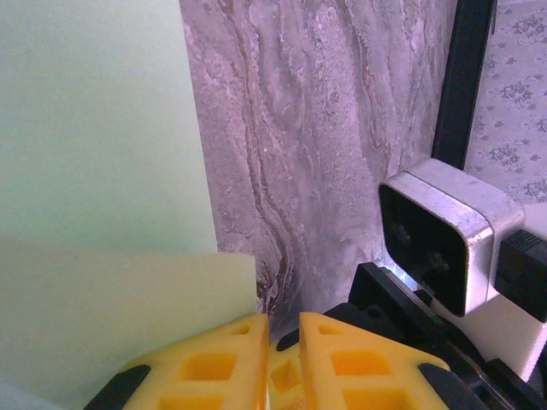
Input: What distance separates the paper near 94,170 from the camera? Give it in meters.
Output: 0.064 m
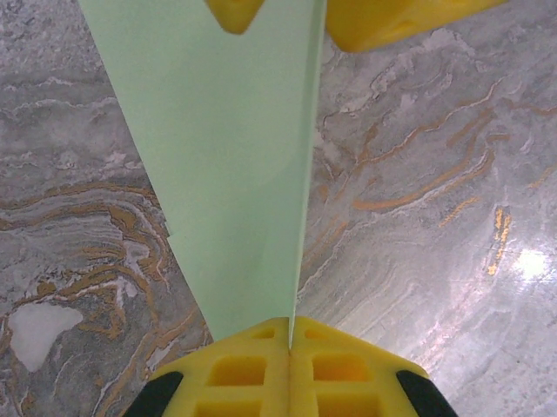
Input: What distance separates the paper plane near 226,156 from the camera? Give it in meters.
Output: 0.111 m
